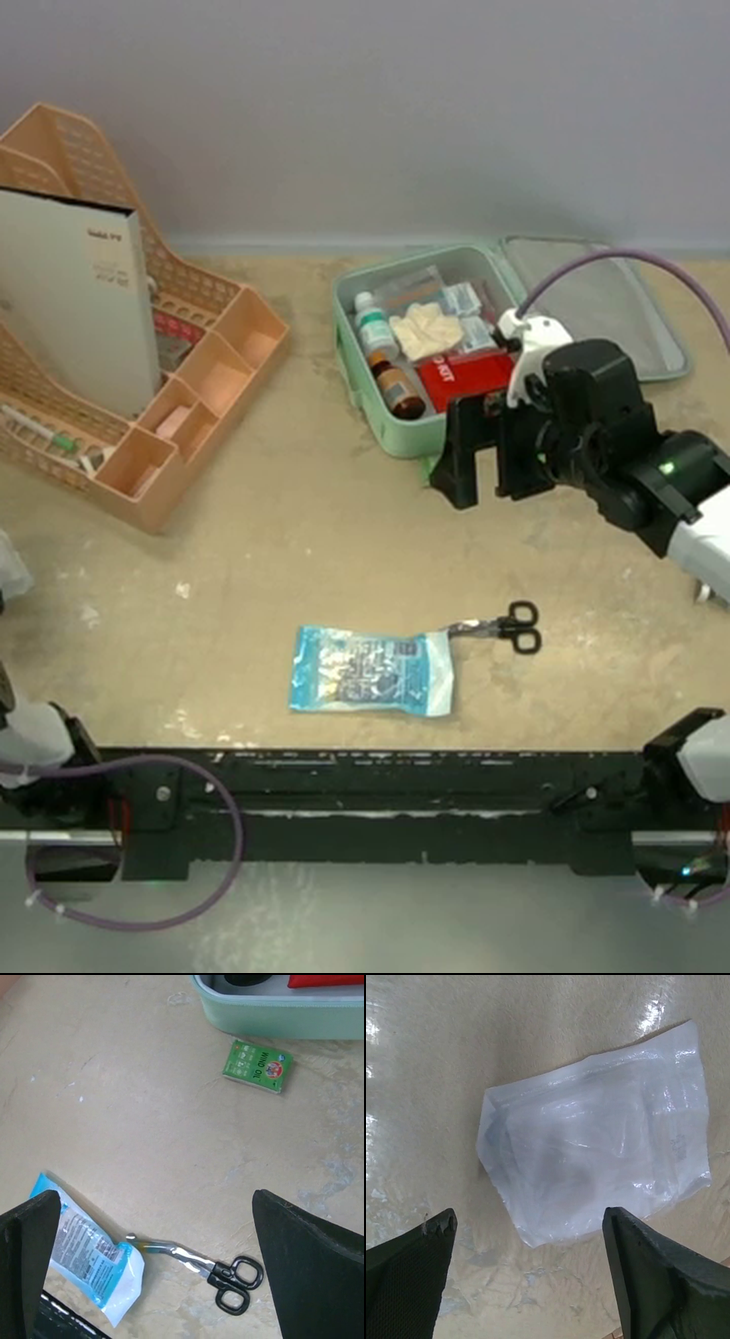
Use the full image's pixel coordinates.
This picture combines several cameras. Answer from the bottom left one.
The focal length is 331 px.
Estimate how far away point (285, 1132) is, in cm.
31.6
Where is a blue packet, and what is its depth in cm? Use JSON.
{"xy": [89, 1252], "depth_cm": 35.9}
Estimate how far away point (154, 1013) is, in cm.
34.9
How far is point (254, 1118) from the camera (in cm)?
32.4
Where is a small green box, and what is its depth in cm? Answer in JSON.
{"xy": [258, 1065], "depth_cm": 30.3}
